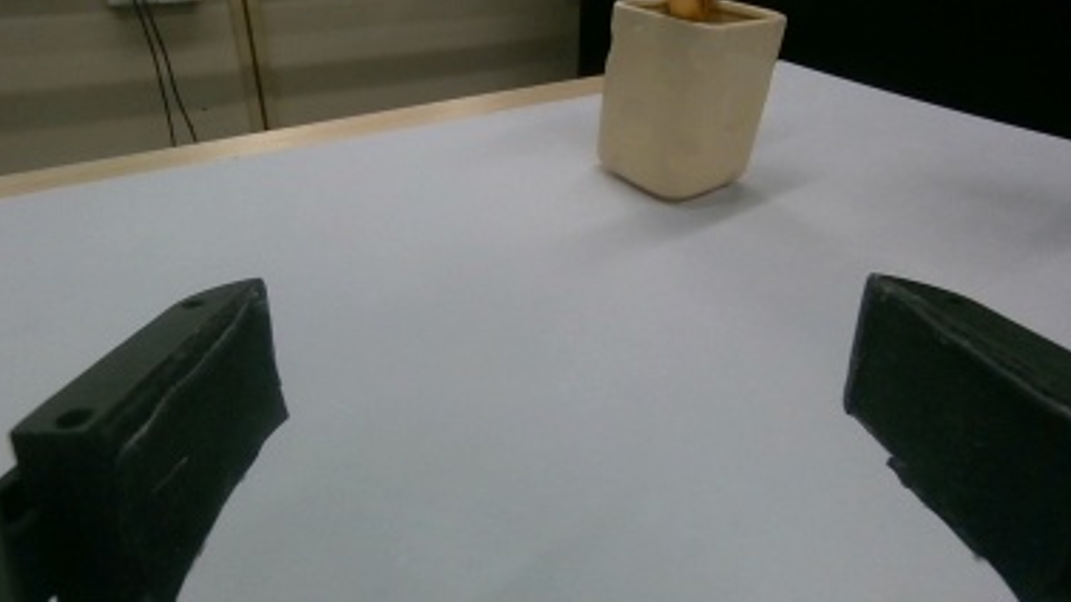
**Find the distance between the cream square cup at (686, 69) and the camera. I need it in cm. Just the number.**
34.2

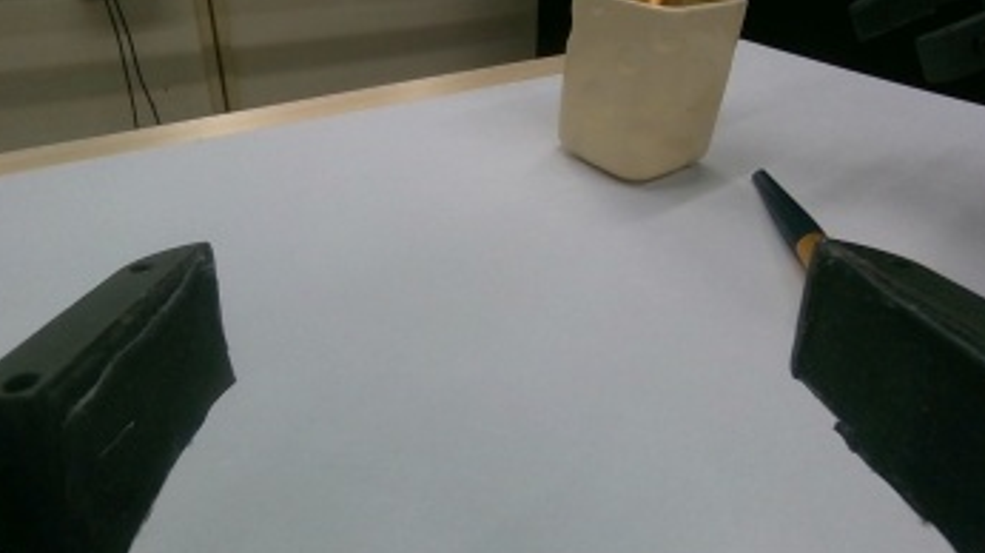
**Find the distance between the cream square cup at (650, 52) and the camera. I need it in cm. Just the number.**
34.1

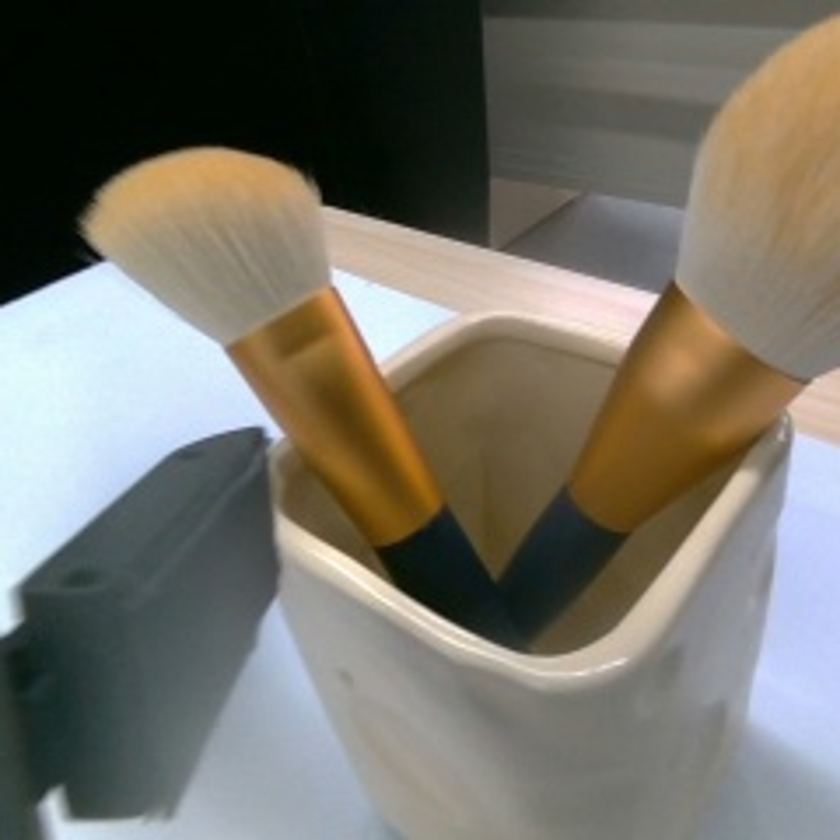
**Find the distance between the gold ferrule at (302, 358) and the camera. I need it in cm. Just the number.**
13.1

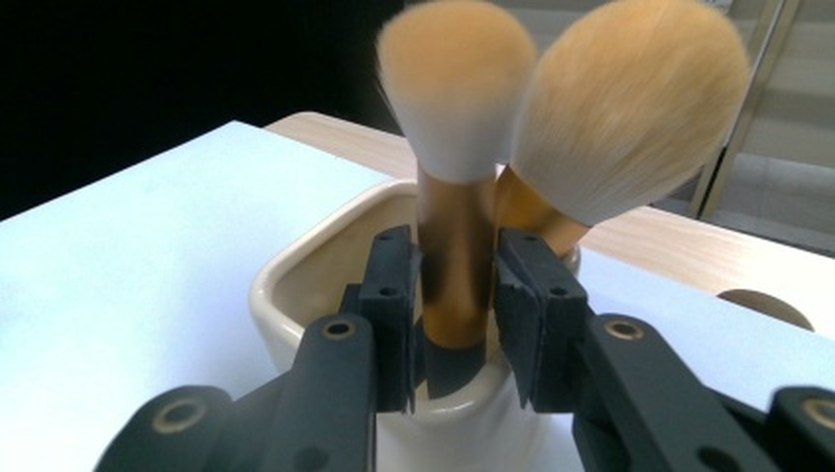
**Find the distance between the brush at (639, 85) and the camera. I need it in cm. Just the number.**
8.7

